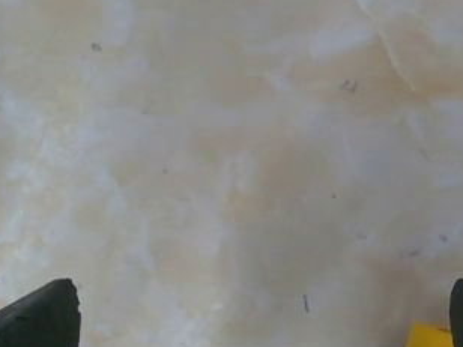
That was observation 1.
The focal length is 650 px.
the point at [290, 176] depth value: 24.5 centimeters
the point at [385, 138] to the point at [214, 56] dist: 7.3 centimeters
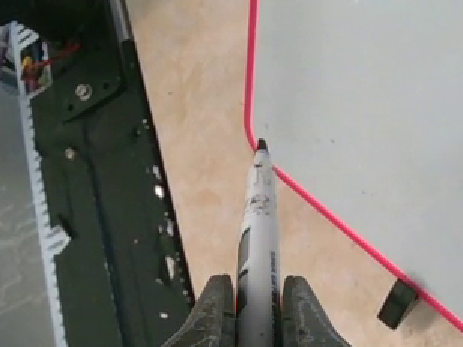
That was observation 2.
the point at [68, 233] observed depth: 54.4 centimeters
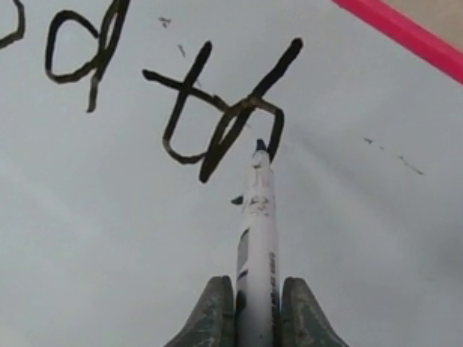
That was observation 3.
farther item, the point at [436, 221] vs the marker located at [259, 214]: the point at [436, 221]
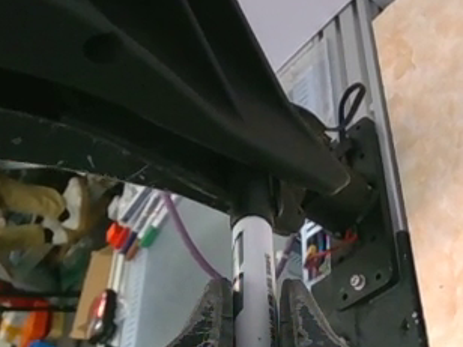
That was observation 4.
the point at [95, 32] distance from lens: 14.1 centimeters
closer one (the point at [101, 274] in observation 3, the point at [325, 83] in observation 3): the point at [325, 83] in observation 3
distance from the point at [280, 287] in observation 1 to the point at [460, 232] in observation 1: 7.0 centimeters
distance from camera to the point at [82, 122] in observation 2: 56.8 centimeters
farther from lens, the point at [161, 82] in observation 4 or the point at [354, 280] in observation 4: the point at [354, 280] in observation 4
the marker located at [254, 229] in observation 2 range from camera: 15.3 centimeters
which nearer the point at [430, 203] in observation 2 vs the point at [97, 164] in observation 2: the point at [430, 203] in observation 2
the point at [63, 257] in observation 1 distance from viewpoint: 26.0 centimeters
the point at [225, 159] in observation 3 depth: 21.8 centimeters
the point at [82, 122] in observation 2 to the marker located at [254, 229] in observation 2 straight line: 44.0 centimeters
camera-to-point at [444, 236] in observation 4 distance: 51.0 centimeters
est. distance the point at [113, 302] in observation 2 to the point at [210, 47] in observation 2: 21.2 centimeters
